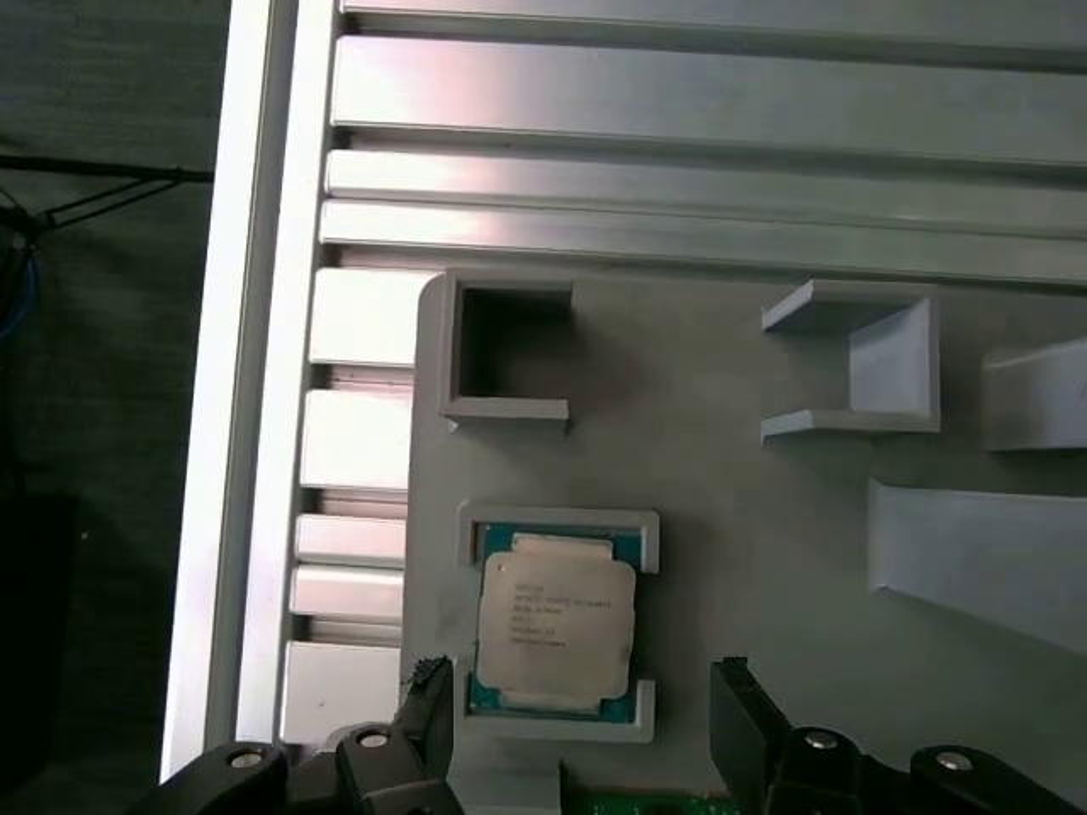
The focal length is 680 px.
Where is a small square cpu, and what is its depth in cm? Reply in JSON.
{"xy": [549, 674], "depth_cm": 18.8}
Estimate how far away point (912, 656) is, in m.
0.202
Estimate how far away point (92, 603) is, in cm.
103.2
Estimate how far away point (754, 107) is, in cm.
22.1
